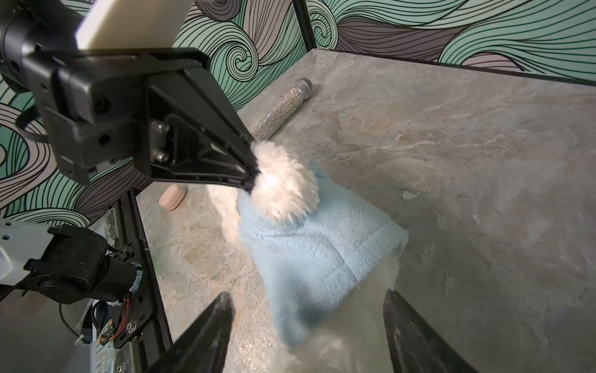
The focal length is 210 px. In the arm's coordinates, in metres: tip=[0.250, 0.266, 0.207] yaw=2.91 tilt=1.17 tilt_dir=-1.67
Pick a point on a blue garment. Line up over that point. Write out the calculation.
Blue garment: at (316, 252)
Spot straight below the gripper: (356, 342)
Offset right in the image ≈ 0.003 m
Offset up in the image ≈ 0.026 m
Image right, in the arm's axes = (cos(yaw), sin(yaw)) = (cos(2.91), sin(2.91)) = (-0.973, 0.230)
Image up, in the arm's axes = (-sin(yaw), cos(yaw)) = (-0.230, -0.973)
Move = offset right * image right + offset up * image up = 0.003 * (-0.973, 0.230) + 0.026 * (-0.230, -0.973) = (-0.009, -0.025) m
Target = tip + move = (0.250, 0.266) + (-0.009, -0.025) = (0.241, 0.241) m
Distance to move = sqrt((-0.009)^2 + (-0.025)^2) = 0.027 m
Lined up to begin with (within 0.02 m)? 0.027 >= 0.02, so no
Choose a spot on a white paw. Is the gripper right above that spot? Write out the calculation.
White paw: at (283, 189)
Spot straight below the gripper: (356, 342)
Offset right in the image ≈ -0.008 m
Offset up in the image ≈ 0.051 m
Image right, in the arm's axes = (cos(yaw), sin(yaw)) = (cos(2.91), sin(2.91)) = (-0.973, 0.230)
Image up, in the arm's axes = (-sin(yaw), cos(yaw)) = (-0.230, -0.973)
Move = offset right * image right + offset up * image up = -0.008 * (-0.973, 0.230) + 0.051 * (-0.230, -0.973) = (-0.004, -0.051) m
Target = tip + move = (0.250, 0.266) + (-0.004, -0.051) = (0.246, 0.215) m
Distance to move = sqrt((-0.004)^2 + (-0.051)^2) = 0.051 m
Lined up (within 0.02 m)? 0.051 >= 0.02, so no
